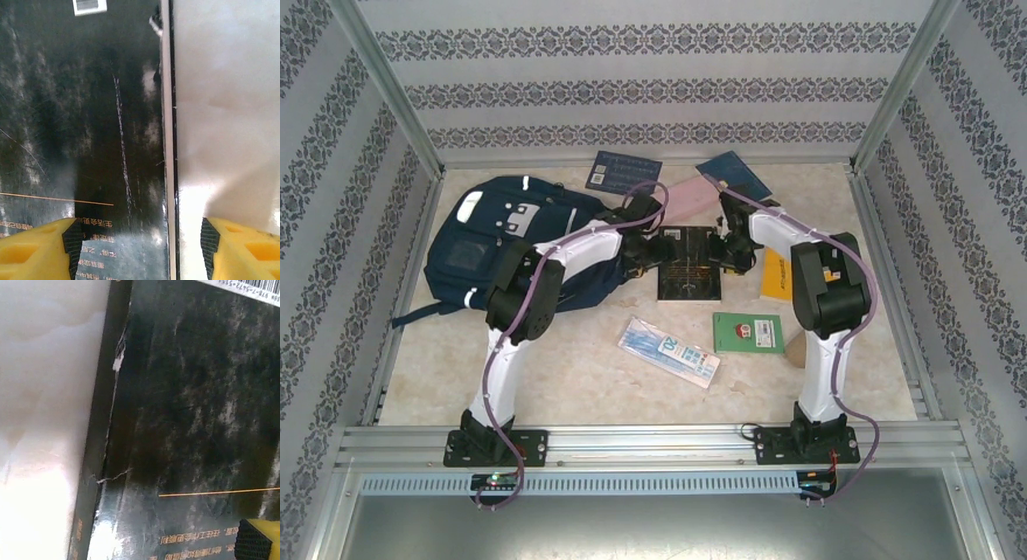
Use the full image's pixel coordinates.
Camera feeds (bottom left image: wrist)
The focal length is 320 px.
For alignment with the black book @ column 222, row 415, would you move the gripper left or right? Answer in JSON.
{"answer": "right"}
What's the approach-axis offset to the black book @ column 222, row 415 from the fingertips (centimetres)? Answer in JSON.
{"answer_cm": 2.3}
Q: Based on the wrist camera image, which vertical direction must the end effector shift to point directly at the black book @ column 222, row 415? Answer in JSON.
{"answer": "up"}
